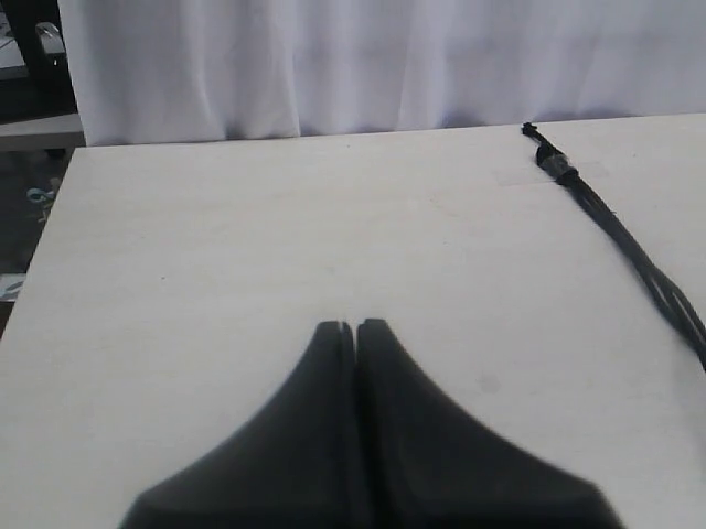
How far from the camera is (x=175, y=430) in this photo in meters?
0.404

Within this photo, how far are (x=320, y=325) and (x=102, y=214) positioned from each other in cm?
27.9

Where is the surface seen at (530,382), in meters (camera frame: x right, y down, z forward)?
(0.144, 0.116, 0.440)

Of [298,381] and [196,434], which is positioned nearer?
[298,381]

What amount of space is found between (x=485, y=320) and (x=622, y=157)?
334mm

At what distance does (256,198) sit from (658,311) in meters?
0.412

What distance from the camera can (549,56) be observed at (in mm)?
672

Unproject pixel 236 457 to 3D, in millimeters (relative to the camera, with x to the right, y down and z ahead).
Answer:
(-14, 26, 66)

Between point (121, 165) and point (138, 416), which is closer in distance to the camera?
point (138, 416)

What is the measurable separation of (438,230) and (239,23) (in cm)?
30.5

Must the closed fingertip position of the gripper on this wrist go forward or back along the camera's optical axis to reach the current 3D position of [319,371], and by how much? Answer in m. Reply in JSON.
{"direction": "back", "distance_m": 0.028}

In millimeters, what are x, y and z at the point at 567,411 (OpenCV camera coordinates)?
(167, 133, 422)

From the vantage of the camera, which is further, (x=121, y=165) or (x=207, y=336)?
(x=121, y=165)

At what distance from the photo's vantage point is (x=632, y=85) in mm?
717

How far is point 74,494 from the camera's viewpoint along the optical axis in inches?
14.55

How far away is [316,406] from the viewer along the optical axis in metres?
0.080

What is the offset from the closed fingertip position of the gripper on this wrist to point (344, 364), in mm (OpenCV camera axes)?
(-3, -10, -24)

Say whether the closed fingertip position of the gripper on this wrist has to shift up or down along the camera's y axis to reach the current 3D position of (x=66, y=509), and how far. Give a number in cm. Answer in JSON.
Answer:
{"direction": "down", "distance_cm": 14.7}

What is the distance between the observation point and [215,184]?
618 millimetres

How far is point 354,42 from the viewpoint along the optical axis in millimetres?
620

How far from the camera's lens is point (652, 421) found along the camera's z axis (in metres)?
0.418

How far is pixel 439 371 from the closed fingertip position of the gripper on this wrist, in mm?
342

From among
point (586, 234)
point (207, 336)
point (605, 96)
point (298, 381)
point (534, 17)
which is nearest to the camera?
point (298, 381)

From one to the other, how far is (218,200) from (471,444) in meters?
0.557

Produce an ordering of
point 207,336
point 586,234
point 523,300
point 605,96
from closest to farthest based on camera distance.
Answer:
point 207,336, point 523,300, point 586,234, point 605,96

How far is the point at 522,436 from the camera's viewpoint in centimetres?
40.6
